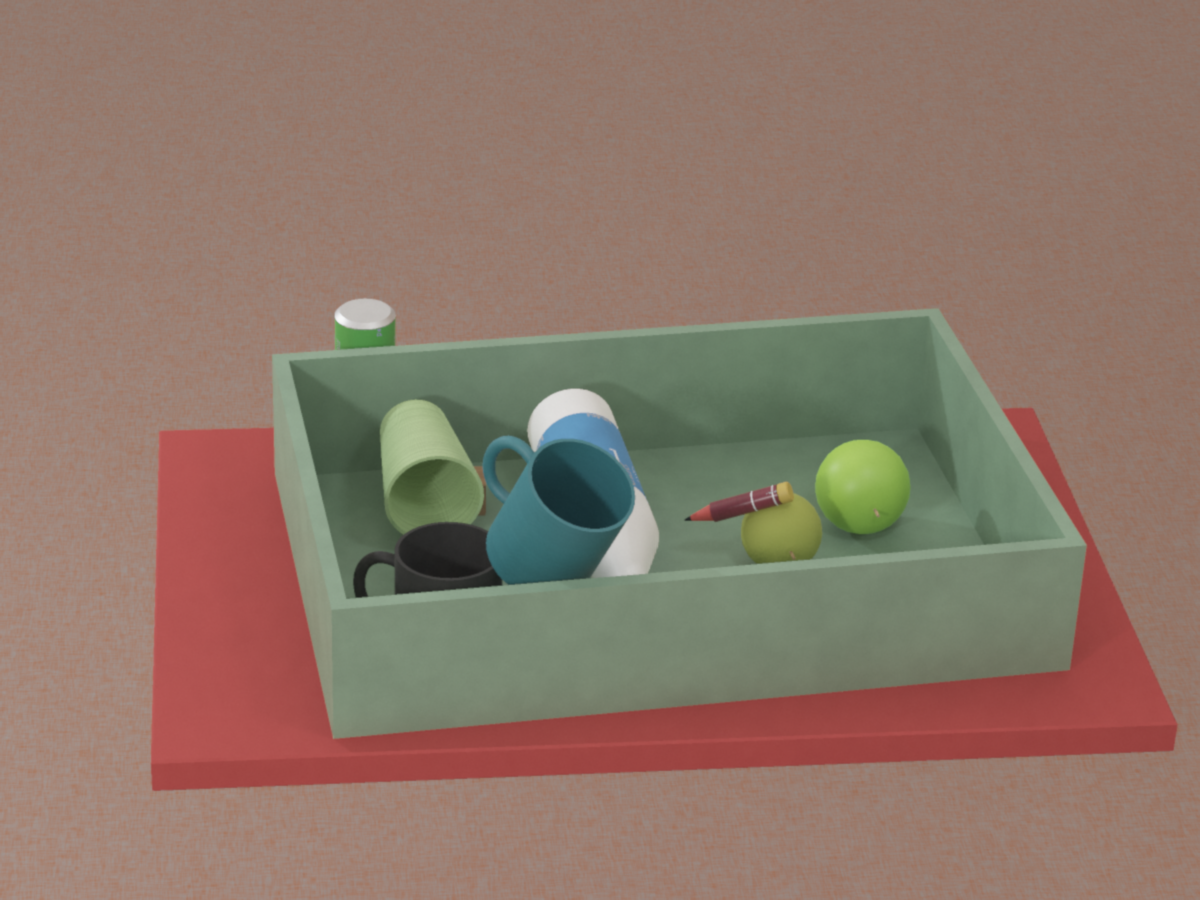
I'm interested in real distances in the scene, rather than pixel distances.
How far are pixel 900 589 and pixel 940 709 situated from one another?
0.105m

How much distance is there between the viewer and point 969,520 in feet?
8.813

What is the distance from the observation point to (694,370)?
274.0 centimetres

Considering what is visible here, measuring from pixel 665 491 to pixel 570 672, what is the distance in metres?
0.350

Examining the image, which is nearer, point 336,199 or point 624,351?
point 624,351

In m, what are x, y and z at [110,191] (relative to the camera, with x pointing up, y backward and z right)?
(0.398, -4.742, -0.753)

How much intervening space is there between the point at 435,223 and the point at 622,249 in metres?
0.292

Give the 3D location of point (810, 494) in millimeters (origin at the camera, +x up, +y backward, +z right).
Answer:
(-39, -2715, 185)

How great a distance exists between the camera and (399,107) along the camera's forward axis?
16.544ft

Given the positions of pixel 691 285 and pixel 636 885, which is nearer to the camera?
pixel 636 885

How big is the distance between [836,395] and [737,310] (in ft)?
5.578

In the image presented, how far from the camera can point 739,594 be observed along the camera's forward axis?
239.4cm

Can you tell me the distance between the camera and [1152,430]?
4.218 metres

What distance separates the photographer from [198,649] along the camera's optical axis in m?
2.485

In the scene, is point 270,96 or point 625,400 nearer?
point 625,400

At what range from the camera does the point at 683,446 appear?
2.778 m

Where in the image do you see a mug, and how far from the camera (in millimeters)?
(568,494), 2445 millimeters

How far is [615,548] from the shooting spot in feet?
8.167
